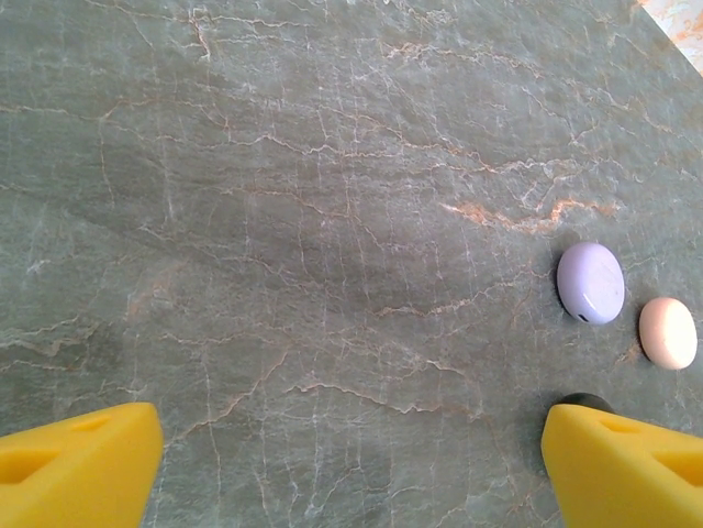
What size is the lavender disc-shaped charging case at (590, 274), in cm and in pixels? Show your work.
Physical size ≈ 4.6 cm
Edges: (590, 243), (590, 322)
Size in pixels = 322 - 243 = 79 px
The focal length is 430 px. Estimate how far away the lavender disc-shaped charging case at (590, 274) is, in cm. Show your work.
Depth = focal length × physical size / size in pixels = 430 × 4.6 / 79 = 25.0 cm
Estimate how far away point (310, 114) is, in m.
0.188
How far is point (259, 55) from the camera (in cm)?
18.0
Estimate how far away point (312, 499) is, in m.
0.158
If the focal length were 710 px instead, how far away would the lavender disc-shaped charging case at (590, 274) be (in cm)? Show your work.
Depth = focal length × physical size / size in pixels = 710 × 4.6 / 79 = 41.3 cm
